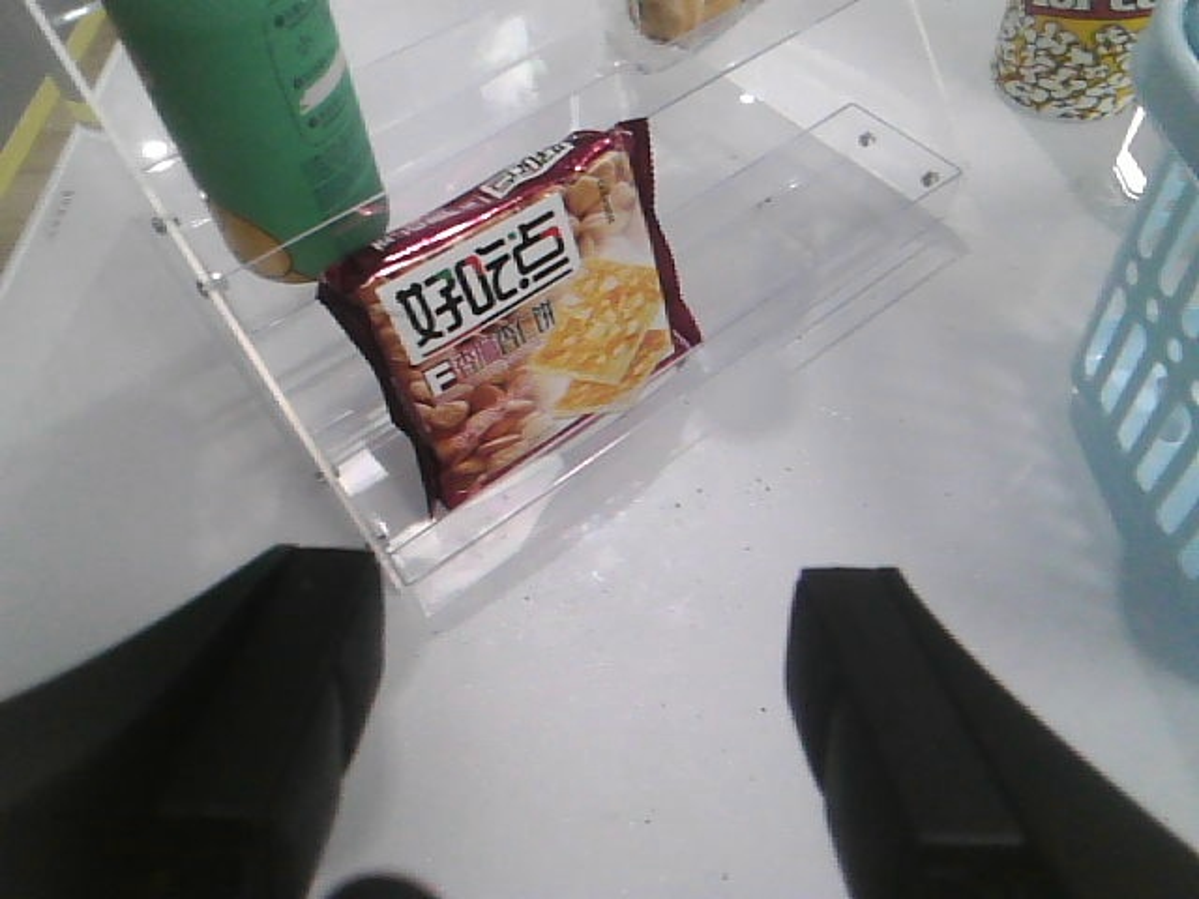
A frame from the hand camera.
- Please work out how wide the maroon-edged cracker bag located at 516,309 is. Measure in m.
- approximately 0.14 m
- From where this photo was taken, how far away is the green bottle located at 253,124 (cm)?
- approximately 30 cm
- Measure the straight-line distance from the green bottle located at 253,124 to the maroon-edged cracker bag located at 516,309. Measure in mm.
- approximately 113 mm
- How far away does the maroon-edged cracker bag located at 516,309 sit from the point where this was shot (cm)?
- approximately 36 cm
